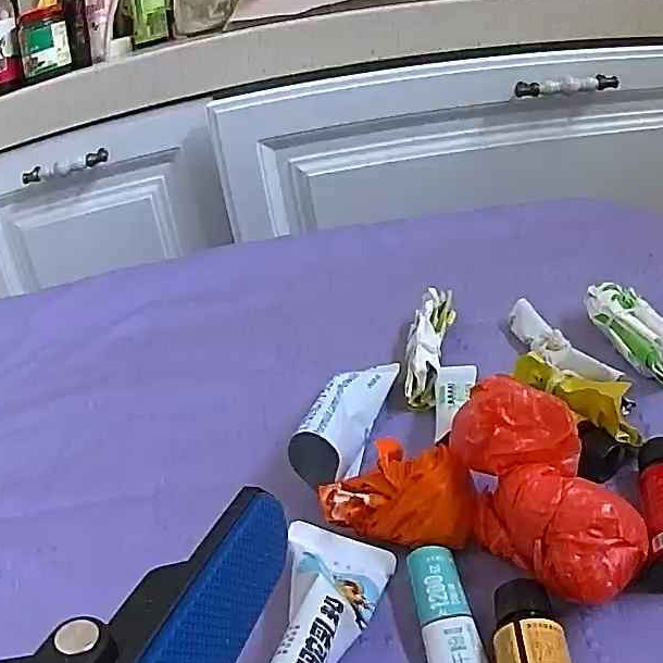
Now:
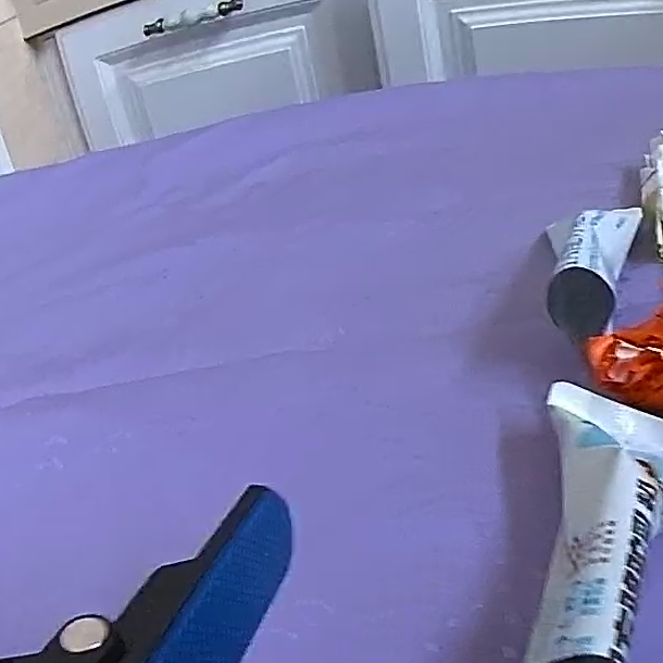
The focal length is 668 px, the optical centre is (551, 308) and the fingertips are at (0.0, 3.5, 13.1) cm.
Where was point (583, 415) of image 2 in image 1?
[307, 547]
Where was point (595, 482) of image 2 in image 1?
[299, 597]
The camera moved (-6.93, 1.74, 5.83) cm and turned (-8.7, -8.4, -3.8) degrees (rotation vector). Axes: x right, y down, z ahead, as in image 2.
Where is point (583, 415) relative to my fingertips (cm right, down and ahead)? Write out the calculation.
In image 1: (307, 547)
Lens distortion: too large to triangulate
Depth: about 19.0 cm
Right of the camera = (x - centre x) * depth / focal length = (583 - 551) * 19.0 / 668 = 0.9 cm
Down from the camera = (y - centre y) * depth / focal length = (415 - 308) * 19.0 / 668 = 3.0 cm
Offset = (right, down, depth) - fingertips = (0.9, 3.0, 19.0) - (0.0, 3.5, 13.1) = (0.9, -0.5, 5.9) cm
Is that point where the fingertips would close? no
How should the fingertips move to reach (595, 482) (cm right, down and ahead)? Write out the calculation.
In image 1: (299, 597)
Lens distortion: too large to triangulate
Depth: about 15.8 cm
Right of the camera = (x - centre x) * depth / focal length = (595 - 551) * 15.8 / 668 = 1.0 cm
Down from the camera = (y - centre y) * depth / focal length = (482 - 308) * 15.8 / 668 = 4.1 cm
Offset = (right, down, depth) - fingertips = (1.0, 4.1, 15.8) - (0.0, 3.5, 13.1) = (1.0, 0.6, 2.7) cm
Is that point where the fingertips would close? no
